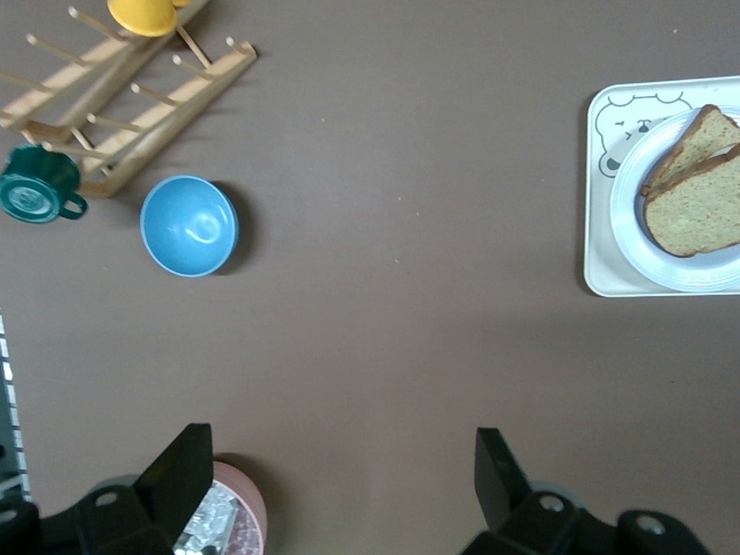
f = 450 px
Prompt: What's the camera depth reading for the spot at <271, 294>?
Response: Around 0.652 m.

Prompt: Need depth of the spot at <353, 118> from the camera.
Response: 0.602 m, roughly.

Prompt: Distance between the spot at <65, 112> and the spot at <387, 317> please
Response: They're about 0.556 m apart.

